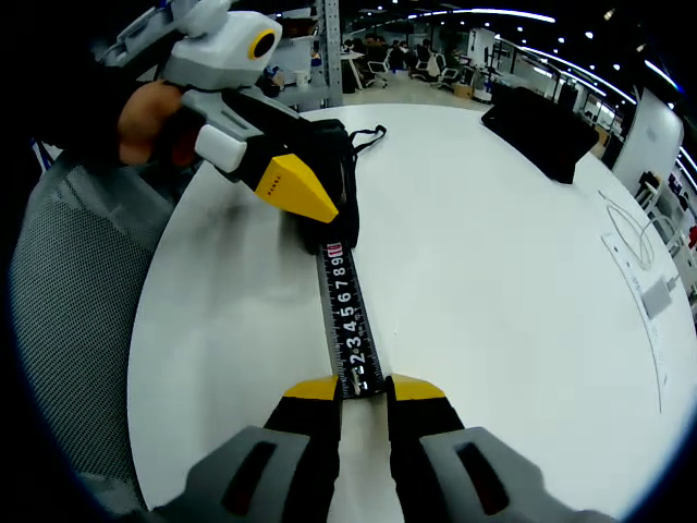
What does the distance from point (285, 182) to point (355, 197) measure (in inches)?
2.08

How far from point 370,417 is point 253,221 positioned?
0.629 ft

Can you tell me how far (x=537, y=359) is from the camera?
0.119 metres

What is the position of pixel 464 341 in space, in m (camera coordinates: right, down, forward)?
(0.069, 0.047, 0.133)

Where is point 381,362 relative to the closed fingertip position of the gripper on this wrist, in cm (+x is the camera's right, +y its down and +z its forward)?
(1.0, -0.6, 0.4)

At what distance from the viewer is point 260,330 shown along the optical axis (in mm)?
142

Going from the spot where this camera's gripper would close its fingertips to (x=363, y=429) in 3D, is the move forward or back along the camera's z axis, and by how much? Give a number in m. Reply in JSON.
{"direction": "back", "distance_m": 0.019}

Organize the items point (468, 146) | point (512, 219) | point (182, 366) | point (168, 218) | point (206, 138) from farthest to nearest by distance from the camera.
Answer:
point (468, 146), point (168, 218), point (512, 219), point (182, 366), point (206, 138)

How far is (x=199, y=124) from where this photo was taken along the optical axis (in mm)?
94

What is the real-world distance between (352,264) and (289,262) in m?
0.052

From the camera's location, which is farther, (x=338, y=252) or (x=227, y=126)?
(x=338, y=252)

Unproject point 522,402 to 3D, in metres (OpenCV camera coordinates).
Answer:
(0.107, 0.088, 0.104)

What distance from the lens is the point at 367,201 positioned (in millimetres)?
212

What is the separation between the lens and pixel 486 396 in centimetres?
11.1

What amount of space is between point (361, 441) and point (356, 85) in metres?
4.512

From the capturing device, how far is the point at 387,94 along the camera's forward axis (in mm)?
2924

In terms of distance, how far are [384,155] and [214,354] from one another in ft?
0.912

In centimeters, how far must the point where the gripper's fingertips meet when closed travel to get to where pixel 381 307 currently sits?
4.5

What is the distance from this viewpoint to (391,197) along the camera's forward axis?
0.214 m

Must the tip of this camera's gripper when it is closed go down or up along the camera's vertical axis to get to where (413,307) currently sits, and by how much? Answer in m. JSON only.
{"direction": "up", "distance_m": 0.036}

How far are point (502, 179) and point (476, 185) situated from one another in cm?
5.7

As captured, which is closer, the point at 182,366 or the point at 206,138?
the point at 206,138

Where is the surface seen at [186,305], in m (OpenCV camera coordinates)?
(-0.143, 0.031, 0.153)

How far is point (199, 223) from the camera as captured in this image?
0.210 m

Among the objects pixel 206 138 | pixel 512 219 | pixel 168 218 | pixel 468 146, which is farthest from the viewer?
pixel 468 146

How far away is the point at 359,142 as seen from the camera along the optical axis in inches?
11.45

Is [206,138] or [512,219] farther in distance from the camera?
[512,219]
